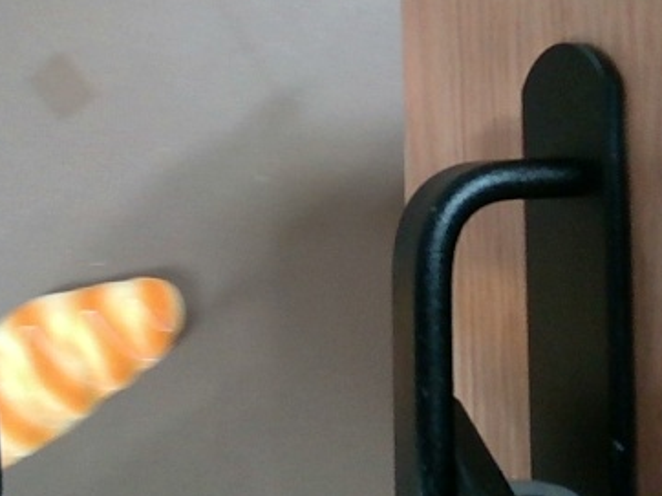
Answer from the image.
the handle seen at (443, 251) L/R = right
